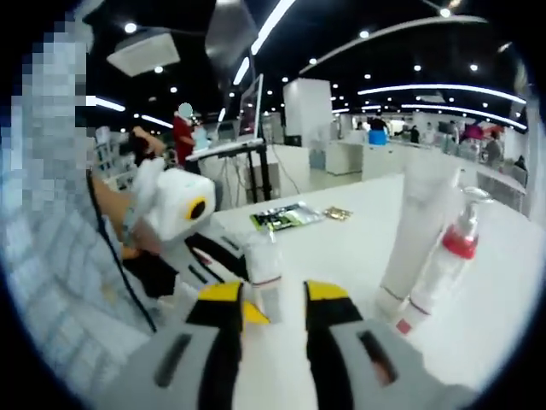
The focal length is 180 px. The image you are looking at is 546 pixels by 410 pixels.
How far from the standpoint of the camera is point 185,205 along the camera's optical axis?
0.134 metres

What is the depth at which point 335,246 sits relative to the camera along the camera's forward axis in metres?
0.305

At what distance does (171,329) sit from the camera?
52 mm

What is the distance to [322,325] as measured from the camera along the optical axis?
62 millimetres

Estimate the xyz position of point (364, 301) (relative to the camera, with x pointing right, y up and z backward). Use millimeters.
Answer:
(117, -127, -186)

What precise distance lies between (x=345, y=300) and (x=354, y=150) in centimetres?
379.1

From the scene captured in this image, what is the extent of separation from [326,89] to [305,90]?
0.588 meters

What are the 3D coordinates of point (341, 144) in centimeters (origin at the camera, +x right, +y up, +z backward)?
(139.6, 121.0, -339.8)

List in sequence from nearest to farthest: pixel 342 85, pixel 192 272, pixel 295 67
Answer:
1. pixel 192 272
2. pixel 295 67
3. pixel 342 85

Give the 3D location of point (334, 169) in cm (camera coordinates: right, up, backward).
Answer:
(129.5, 71.9, -363.9)

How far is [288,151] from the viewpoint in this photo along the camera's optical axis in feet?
6.697

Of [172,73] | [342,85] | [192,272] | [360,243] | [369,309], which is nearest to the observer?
[192,272]

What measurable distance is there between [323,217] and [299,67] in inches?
175.10

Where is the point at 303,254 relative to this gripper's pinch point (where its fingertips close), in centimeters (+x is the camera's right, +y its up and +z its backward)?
(3.8, -3.3, -16.6)

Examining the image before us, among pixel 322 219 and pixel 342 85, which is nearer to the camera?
pixel 322 219

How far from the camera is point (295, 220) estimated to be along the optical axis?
1.340 ft

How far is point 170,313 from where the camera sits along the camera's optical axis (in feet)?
0.586

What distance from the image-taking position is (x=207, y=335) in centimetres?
5.2

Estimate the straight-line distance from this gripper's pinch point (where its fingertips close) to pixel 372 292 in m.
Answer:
0.154

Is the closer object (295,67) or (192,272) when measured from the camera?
(192,272)

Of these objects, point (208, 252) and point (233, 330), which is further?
point (208, 252)

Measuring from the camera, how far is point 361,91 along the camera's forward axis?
4.276 metres

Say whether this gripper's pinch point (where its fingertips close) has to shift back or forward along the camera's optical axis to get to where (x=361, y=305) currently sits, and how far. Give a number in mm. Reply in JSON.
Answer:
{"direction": "forward", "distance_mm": 53}

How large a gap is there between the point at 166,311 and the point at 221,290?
0.586ft

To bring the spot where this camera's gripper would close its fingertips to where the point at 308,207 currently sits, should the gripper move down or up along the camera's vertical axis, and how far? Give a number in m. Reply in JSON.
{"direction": "up", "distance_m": 0.043}

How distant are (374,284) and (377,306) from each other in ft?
0.128

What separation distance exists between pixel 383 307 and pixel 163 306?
298 millimetres
